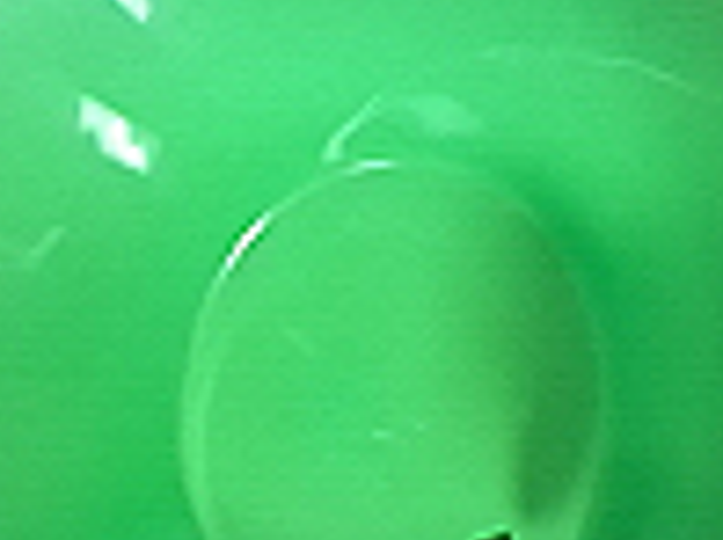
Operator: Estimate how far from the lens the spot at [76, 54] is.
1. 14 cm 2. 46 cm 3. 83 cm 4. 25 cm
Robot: 1
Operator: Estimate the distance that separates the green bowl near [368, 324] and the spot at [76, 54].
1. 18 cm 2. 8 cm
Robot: 2
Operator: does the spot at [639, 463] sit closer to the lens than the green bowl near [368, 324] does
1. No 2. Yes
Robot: 2
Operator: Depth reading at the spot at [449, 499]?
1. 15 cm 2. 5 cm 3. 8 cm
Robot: 1
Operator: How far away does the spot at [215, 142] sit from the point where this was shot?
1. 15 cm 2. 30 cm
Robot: 1
